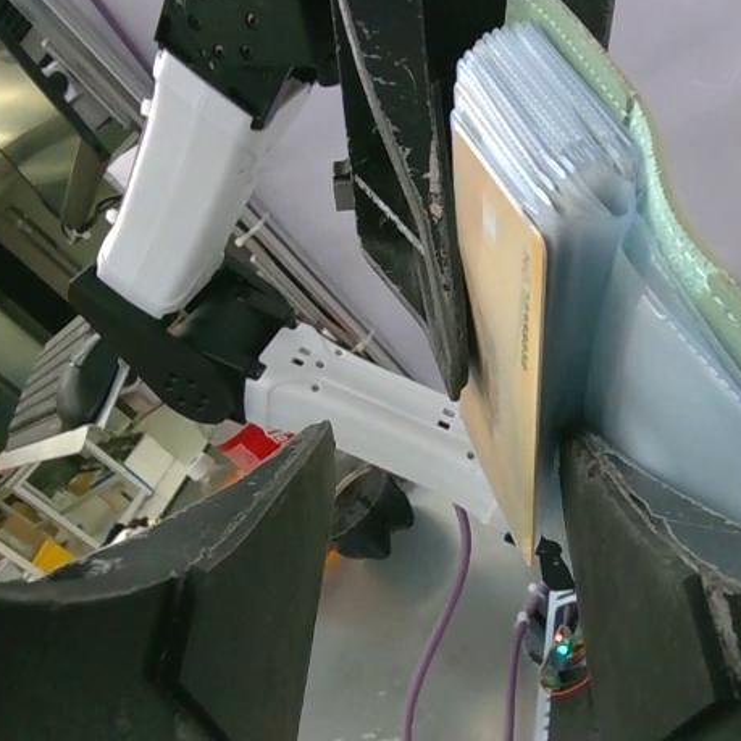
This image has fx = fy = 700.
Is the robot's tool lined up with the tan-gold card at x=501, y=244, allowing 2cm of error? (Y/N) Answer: N.
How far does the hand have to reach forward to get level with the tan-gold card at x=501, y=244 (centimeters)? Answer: ~1.0cm.
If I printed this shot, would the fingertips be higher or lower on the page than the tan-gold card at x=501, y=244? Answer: Lower.
